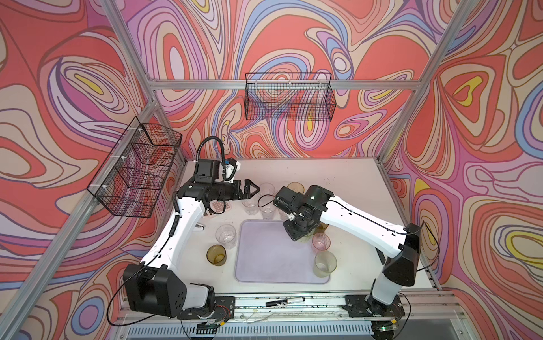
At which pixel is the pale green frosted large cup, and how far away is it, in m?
(325, 262), 0.837 m
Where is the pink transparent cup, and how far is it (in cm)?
(321, 241), 89.1 cm
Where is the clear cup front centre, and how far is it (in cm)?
(277, 267), 84.1 cm
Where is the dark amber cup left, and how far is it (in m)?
(216, 255), 0.857 m
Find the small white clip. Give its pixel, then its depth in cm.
(199, 227), 93.5 cm
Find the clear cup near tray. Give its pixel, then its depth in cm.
(226, 234), 91.6 cm
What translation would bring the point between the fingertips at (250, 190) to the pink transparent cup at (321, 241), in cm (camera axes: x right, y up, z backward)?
29.6, -22.4, -10.6
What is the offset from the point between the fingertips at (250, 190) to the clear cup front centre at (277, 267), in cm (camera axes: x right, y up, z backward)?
10.4, -31.3, -5.6
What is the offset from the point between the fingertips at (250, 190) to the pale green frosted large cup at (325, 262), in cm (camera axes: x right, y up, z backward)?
29.8, -29.4, -5.2
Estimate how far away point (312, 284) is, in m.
0.80
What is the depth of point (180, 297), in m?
0.45
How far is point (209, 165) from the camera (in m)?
0.60
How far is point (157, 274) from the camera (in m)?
0.40
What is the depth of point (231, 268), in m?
0.84
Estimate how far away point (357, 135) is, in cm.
115.0
